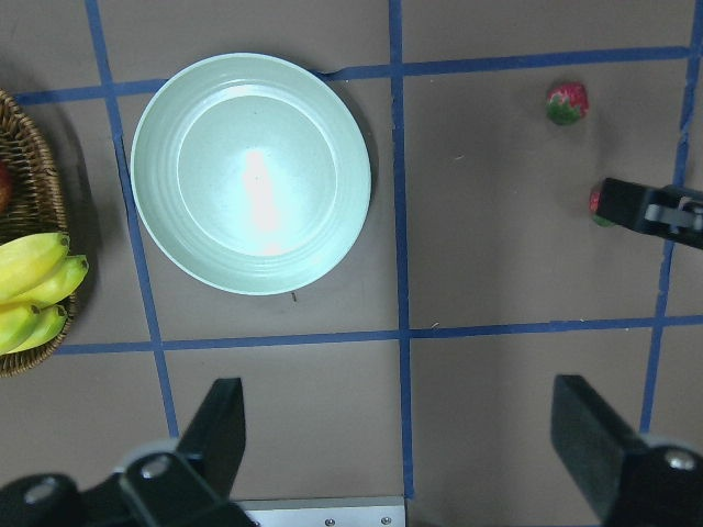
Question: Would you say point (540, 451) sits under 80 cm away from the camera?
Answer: yes

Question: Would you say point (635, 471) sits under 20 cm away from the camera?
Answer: yes

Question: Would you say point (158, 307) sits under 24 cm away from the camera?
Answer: no

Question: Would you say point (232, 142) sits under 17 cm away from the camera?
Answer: no

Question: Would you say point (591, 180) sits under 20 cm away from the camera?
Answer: no

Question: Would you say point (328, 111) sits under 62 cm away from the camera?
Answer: yes

